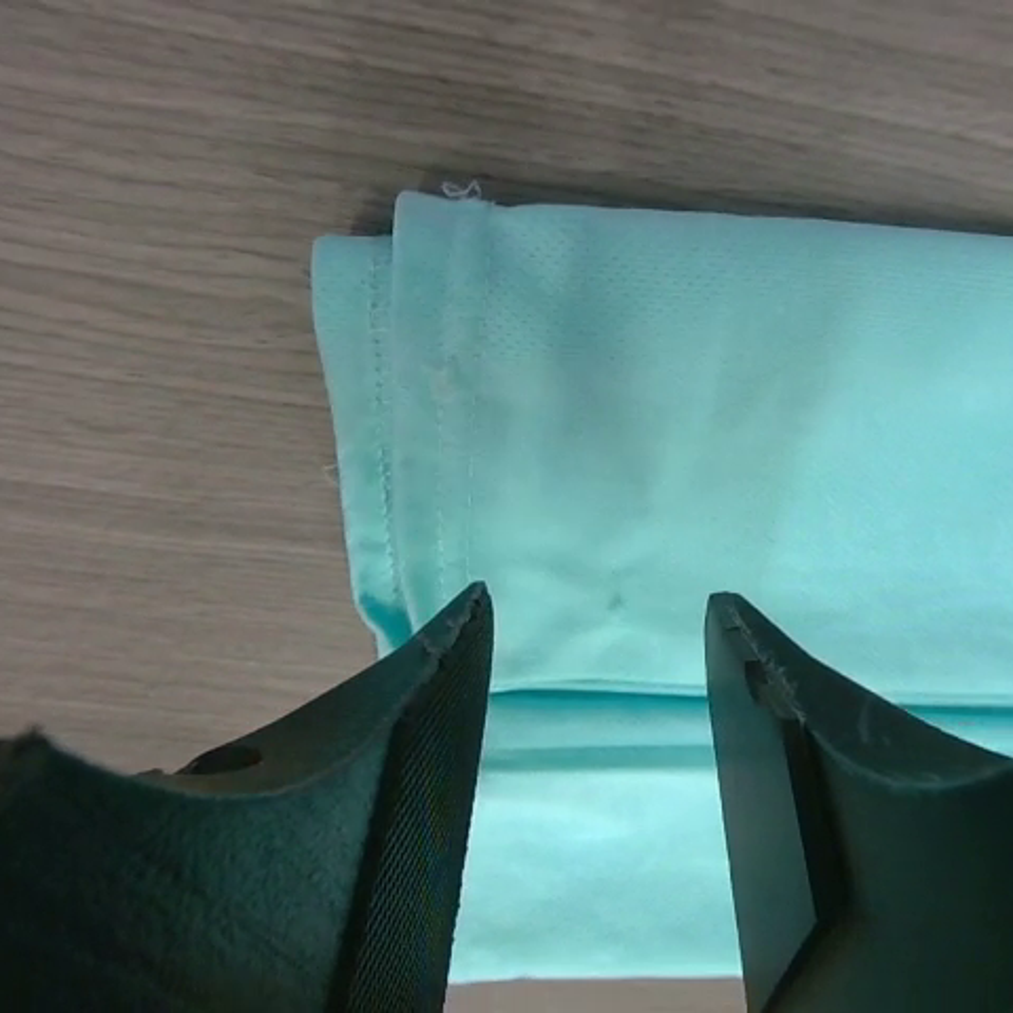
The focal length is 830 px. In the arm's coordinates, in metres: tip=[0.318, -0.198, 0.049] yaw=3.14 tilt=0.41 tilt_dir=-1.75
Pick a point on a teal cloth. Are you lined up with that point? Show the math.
Teal cloth: pixel (988, 463)
Where the gripper would land: (594, 534)
Error right in the picture ≈ 0.085 m
Error up in the picture ≈ 0.013 m
Picture right, in the arm's axes = (cos(yaw), sin(yaw)) = (cos(3.14), sin(3.14)) = (-1.000, 0.002)
Picture up, in the arm's axes = (-sin(yaw), cos(yaw)) = (-0.002, -1.000)
Move = error right × picture right + error up × picture up = 0.085 × (-1.000, 0.002) + 0.013 × (-0.002, -1.000) = (-0.085, -0.013) m
New position = tip + move = (0.318, -0.198) + (-0.085, -0.013) = (0.233, -0.211) m
Distance to move = √((-0.085)² + (-0.013)²) = 0.086 m
Lined up (within 0.02 m)? 0.086 ≥ 0.02, so no
